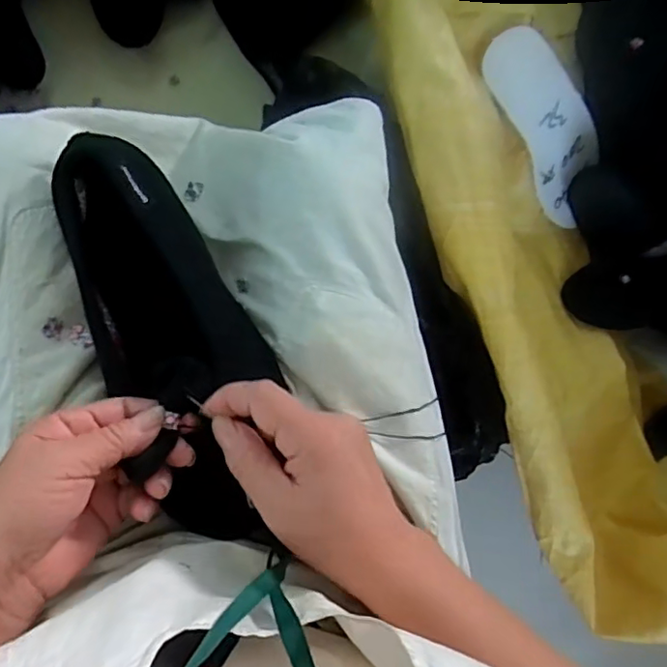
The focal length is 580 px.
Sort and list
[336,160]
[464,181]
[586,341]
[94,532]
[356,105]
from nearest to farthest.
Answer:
[94,532]
[336,160]
[356,105]
[464,181]
[586,341]

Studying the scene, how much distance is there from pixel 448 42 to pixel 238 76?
0.361 meters

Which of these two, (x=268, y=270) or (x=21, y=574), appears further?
(x=268, y=270)

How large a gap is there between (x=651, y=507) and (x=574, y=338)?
8.92 inches

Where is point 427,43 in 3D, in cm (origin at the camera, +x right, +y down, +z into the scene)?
(9.3, -28.6, 57.3)

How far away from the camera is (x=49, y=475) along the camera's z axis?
286mm

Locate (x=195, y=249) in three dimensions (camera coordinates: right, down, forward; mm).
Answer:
(-86, -52, 363)

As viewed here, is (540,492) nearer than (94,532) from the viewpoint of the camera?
No

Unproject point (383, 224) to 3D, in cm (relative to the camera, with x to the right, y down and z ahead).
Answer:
(3.6, -7.8, 41.8)

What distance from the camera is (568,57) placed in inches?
28.34

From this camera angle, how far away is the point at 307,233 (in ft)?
1.241

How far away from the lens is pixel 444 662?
0.228 m

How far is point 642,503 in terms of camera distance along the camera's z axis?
2.373 feet

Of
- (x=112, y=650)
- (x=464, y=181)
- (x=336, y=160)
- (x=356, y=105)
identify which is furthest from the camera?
(x=464, y=181)

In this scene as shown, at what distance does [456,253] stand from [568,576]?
36.3cm

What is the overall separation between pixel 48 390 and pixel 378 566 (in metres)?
0.226

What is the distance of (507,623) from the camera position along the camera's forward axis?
310 millimetres

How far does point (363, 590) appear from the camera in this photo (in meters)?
0.294

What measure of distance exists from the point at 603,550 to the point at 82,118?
0.685 metres

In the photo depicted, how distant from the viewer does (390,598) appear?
0.961ft

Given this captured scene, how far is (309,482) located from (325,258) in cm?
15.1

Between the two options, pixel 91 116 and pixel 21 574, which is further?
pixel 91 116

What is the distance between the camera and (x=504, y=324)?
58.7cm
